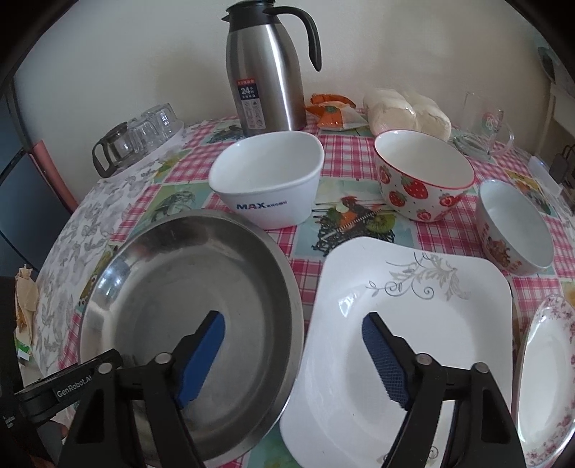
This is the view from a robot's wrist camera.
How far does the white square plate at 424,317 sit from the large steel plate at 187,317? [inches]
roughly 7.9 inches
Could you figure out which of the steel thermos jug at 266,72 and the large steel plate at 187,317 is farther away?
the steel thermos jug
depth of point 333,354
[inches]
roughly 5.4 inches
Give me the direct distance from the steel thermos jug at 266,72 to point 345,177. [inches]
roughly 8.5 inches
